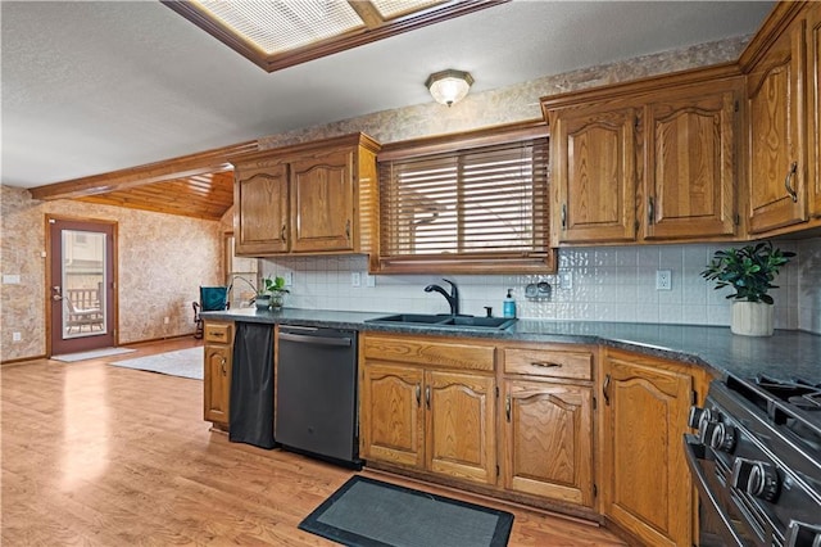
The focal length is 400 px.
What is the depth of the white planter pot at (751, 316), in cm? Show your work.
Edge pixels: (730, 318), (773, 318)
Real size ≈ 20.5 cm
Size in pixels = 773 - 730 = 43 px
Depth = focal length · real size / size in pixels = 400 · 20.5 / 43 = 190.7 cm
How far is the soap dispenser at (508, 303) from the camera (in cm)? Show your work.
Edge pixels: (510, 288), (509, 318)
Real size ≈ 19.4 cm
Size in pixels = √((510 - 509)² + (318 - 288)²) = 30 px
Depth = focal length · real size / size in pixels = 400 · 19.4 / 30 = 258.7 cm
